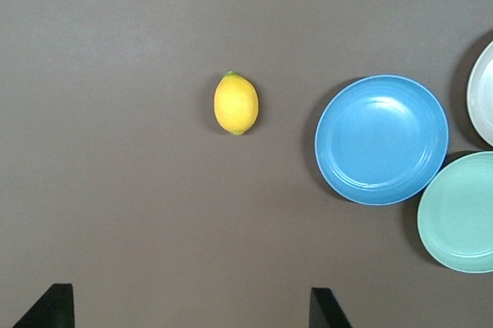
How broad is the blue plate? 7.7 inches.
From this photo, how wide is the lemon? 2.9 inches.
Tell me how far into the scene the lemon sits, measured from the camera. 22.2 inches.
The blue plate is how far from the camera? 24.2 inches.
